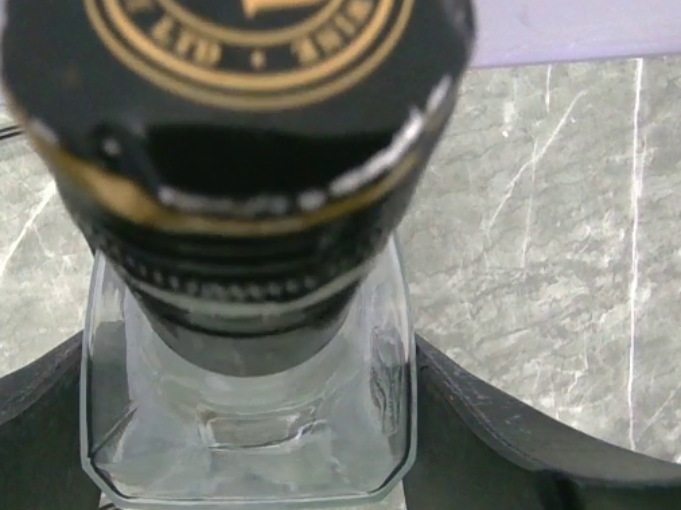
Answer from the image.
> whats the distance gripper tips -> the shoulders at (251, 416)
25 millimetres
